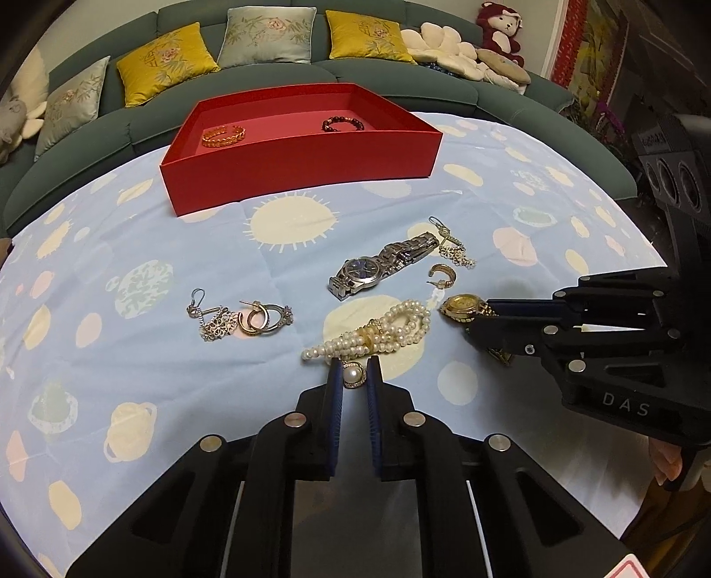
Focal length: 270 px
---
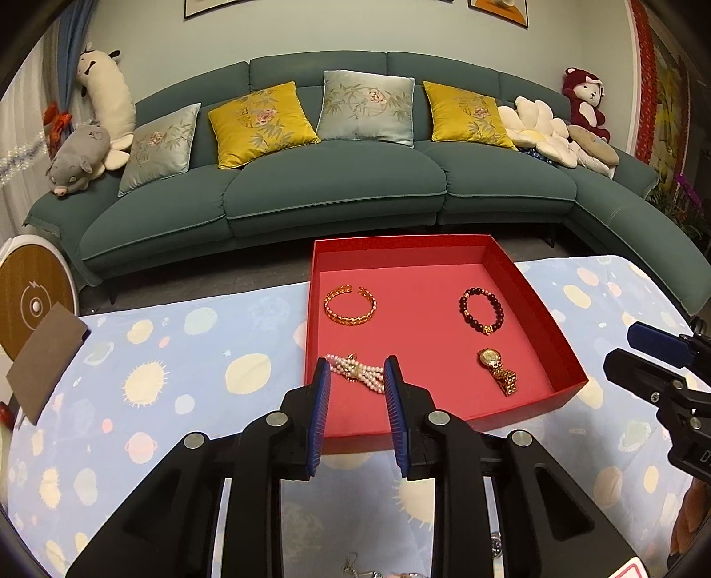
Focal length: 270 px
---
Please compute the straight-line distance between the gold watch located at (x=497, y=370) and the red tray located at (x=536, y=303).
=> 0.088 metres.
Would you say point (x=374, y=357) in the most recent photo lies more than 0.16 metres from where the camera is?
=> Yes.
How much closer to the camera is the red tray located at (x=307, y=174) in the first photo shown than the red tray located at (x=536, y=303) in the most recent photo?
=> 0.048 metres.
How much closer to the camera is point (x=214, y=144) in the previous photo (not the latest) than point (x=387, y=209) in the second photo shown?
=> 0.551 metres.
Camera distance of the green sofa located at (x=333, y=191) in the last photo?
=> 0.756 metres.
